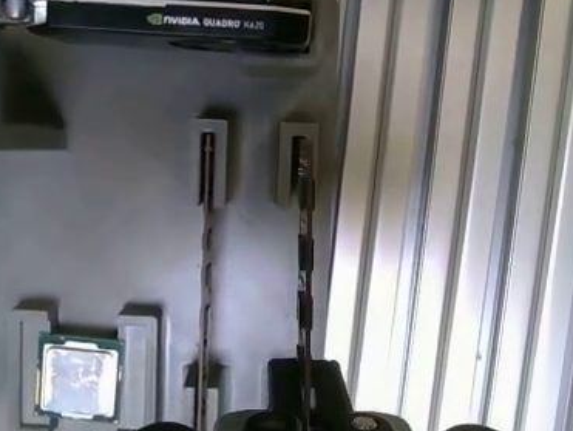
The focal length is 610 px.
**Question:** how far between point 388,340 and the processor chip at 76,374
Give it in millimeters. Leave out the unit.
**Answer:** 139

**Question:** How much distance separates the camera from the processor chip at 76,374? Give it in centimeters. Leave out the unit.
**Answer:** 26.3

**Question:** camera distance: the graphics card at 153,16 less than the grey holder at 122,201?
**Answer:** yes

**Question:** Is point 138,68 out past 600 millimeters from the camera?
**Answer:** no

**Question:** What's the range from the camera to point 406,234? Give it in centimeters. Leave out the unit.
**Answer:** 27.5

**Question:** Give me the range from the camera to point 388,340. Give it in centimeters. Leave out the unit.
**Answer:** 28.1

